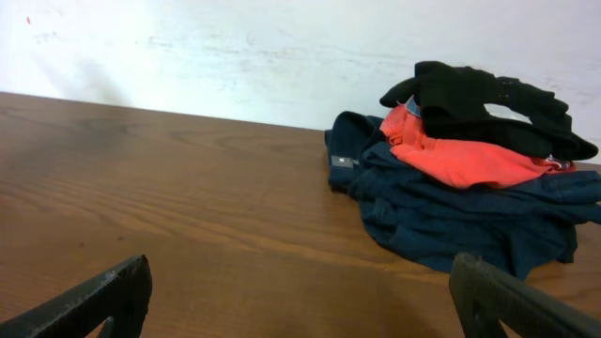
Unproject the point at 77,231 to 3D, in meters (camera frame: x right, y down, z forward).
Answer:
(-0.249, 0.072, 0.341)

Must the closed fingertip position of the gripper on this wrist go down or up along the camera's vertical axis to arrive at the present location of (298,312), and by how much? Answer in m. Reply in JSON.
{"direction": "down", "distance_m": 0.093}

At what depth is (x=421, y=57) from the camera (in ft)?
1.730

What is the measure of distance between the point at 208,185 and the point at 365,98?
0.334m

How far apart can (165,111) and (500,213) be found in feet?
2.100

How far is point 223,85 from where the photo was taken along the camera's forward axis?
0.619 meters

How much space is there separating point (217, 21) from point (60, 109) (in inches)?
15.82

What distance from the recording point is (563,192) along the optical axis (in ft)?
1.013

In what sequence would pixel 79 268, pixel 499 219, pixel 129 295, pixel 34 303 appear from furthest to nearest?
pixel 499 219 → pixel 79 268 → pixel 34 303 → pixel 129 295

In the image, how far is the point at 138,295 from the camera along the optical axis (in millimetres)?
90

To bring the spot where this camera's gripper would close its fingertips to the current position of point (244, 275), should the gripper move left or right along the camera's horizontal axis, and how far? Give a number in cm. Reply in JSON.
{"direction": "left", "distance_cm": 5.2}

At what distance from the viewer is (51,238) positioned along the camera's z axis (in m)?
0.329

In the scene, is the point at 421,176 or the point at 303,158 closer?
the point at 421,176

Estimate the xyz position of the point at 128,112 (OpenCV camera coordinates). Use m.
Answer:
(-0.369, -0.121, 0.660)

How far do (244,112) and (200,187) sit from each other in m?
0.256

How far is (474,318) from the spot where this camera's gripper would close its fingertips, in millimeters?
50

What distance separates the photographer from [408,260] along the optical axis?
33.0cm

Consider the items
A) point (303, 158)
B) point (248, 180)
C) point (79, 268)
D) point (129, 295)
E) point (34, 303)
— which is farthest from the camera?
point (303, 158)

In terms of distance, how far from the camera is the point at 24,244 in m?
0.320

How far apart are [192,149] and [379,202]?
335mm

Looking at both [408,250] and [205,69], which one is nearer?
[408,250]

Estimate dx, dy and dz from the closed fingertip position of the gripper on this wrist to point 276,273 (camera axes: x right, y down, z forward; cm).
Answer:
(-2.1, 7.2, 21.1)

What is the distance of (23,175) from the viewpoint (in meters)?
0.433

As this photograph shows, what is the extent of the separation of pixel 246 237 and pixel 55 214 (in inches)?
9.24

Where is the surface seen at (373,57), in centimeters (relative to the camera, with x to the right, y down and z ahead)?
(13.5, -19.6, 54.1)

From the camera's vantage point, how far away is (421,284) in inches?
11.93

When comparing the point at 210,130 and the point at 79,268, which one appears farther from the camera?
the point at 210,130
